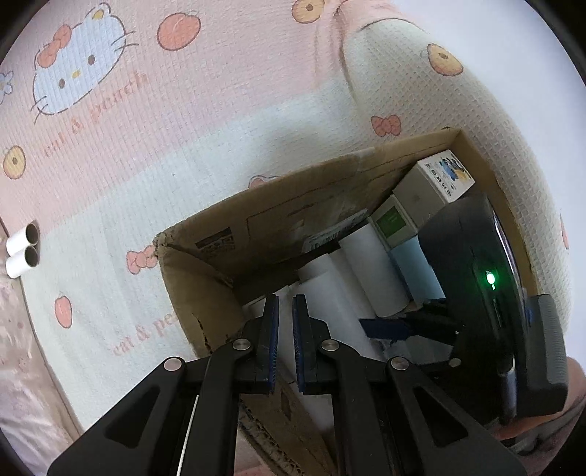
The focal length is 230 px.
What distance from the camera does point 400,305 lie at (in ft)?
0.702

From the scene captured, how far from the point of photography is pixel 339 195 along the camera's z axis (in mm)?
158

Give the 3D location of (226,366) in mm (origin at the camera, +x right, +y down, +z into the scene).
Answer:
(-21, 41, 66)

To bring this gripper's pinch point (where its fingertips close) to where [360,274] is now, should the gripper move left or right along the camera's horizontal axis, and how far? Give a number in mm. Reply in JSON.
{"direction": "right", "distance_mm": 77}

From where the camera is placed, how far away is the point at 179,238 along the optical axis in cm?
10.0

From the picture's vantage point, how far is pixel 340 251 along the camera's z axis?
24.9 cm

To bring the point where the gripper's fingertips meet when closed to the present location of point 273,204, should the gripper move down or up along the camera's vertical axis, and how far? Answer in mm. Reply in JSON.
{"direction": "up", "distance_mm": 57}

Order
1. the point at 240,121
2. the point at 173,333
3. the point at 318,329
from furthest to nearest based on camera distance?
the point at 240,121, the point at 173,333, the point at 318,329

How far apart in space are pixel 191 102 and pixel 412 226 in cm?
35.2

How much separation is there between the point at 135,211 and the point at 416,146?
0.370 meters

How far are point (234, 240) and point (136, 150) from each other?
0.300 meters

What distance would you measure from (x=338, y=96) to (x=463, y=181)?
257 millimetres

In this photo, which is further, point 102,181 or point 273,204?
point 102,181

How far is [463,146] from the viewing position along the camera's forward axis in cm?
18.0

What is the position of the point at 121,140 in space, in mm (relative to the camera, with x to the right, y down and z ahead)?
(-271, -168, 256)

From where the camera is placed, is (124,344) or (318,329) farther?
(124,344)

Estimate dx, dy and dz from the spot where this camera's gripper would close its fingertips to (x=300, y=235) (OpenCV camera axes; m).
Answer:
(0.009, -0.042, 0.056)

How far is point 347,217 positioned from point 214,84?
0.952 ft

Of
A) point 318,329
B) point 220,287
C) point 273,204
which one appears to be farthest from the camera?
point 220,287

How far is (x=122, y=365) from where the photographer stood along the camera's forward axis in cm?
22.3

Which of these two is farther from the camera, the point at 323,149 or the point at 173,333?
the point at 323,149

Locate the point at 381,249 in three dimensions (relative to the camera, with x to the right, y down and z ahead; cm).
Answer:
(9.8, 0.5, 22.9)

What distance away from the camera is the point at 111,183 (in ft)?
0.927

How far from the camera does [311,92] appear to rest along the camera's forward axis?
33.6cm

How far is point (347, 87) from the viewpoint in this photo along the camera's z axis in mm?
302

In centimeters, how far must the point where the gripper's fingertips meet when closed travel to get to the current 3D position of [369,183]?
11.2

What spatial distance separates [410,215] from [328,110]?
25.2 centimetres
